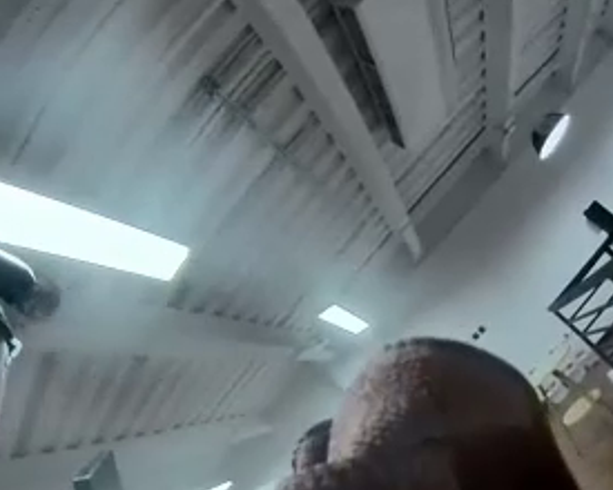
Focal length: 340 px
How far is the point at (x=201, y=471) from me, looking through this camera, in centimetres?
417.4

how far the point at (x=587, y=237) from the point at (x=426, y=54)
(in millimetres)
3326

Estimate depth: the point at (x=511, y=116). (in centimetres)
364.2

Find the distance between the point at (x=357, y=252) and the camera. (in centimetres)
404.4

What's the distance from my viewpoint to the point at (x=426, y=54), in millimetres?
2186

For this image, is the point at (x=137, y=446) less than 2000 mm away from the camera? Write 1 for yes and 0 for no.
0

